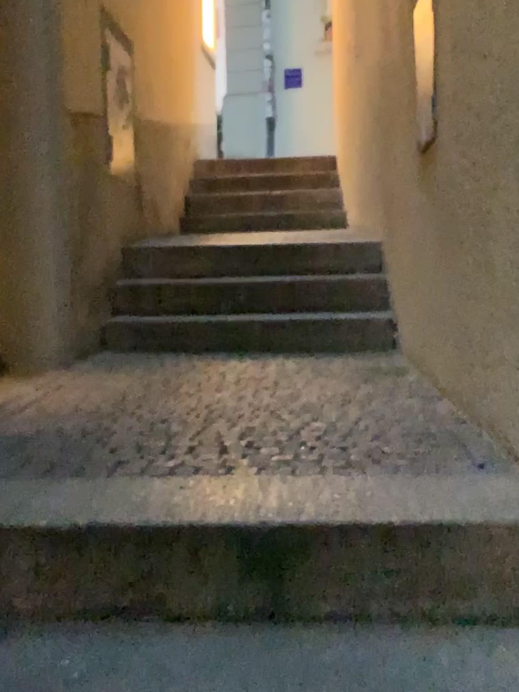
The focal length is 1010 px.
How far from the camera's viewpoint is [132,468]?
2151 mm

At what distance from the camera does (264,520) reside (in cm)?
173

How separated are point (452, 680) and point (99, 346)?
326 centimetres

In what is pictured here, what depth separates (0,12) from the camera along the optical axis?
157 inches

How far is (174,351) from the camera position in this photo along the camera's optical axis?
4.52 m

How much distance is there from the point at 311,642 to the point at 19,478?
2.51 ft

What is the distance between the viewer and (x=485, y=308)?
2.39m

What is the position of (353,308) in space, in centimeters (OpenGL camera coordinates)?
(45, 18, -483)

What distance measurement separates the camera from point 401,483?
198 cm

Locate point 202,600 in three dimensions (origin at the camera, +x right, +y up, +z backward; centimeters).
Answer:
(-9, -42, -168)

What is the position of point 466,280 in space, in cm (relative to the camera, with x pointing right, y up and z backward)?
(54, 17, -263)

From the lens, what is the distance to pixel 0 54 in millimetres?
3990

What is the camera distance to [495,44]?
7.18ft

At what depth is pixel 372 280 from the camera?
4.94 metres
